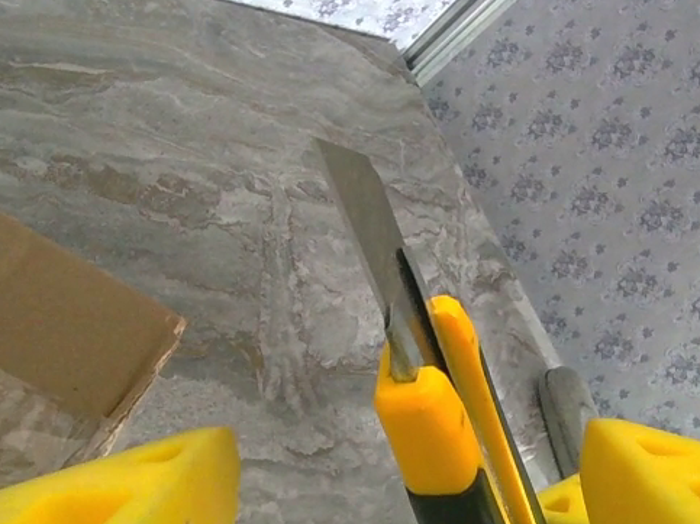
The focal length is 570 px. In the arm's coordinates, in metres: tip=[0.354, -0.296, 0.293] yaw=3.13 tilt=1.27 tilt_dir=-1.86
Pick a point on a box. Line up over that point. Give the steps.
Box: at (45, 348)
Spot straight below the gripper: (406, 453)
Error right in the picture ~ -0.046 m
Error up in the picture ~ 0.047 m
Picture right, in the arm's axes = (cos(yaw), sin(yaw)) = (cos(3.13), sin(3.13)) = (-1.000, 0.012)
Picture up, in the arm's axes = (-sin(yaw), cos(yaw)) = (-0.012, -1.000)
Move = error right * picture right + error up * picture up = -0.046 * (-1.000, 0.012) + 0.047 * (-0.012, -1.000) = (0.045, -0.048) m
Target = tip + move = (0.354, -0.296) + (0.045, -0.048) = (0.399, -0.344) m
Length of the move = sqrt(0.045**2 + (-0.048)**2) = 0.066 m
Lined up before moving (within 0.02 m)? 0.066 >= 0.02, so no
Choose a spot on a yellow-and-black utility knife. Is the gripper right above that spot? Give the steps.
Yellow-and-black utility knife: at (470, 491)
Spot straight below the gripper: (406, 453)
Error right in the picture ~ 0.008 m
Error up in the picture ~ -0.005 m
Picture right, in the arm's axes = (cos(yaw), sin(yaw)) = (cos(3.13), sin(3.13)) = (-1.000, 0.012)
Picture up, in the arm's axes = (-sin(yaw), cos(yaw)) = (-0.012, -1.000)
Move = error right * picture right + error up * picture up = 0.008 * (-1.000, 0.012) + (-0.005) * (-0.012, -1.000) = (-0.008, 0.005) m
Target = tip + move = (0.354, -0.296) + (-0.008, 0.005) = (0.346, -0.291) m
Length of the move = sqrt((-0.008)**2 + 0.005**2) = 0.009 m
Lined up (within 0.02 m)? 0.009 < 0.02, so yes
